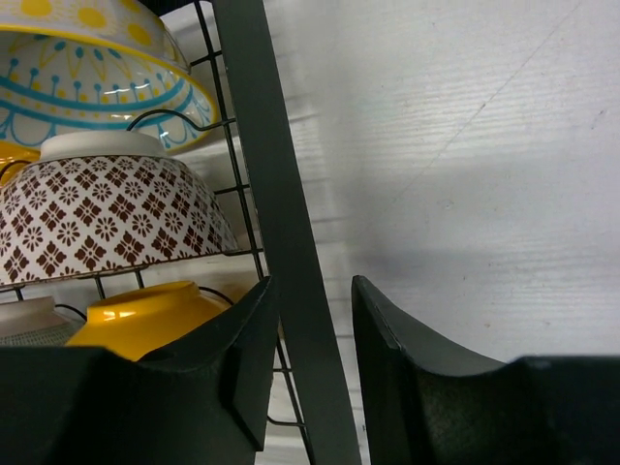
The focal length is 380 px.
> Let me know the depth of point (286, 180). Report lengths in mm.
around 181 millimeters
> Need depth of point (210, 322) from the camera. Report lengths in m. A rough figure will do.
around 0.10 meters
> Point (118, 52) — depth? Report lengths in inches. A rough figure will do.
around 8 inches
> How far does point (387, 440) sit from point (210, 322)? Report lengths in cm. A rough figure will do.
around 5 centimeters
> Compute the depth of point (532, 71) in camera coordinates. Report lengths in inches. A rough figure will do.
around 7 inches
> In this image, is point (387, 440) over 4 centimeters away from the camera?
yes
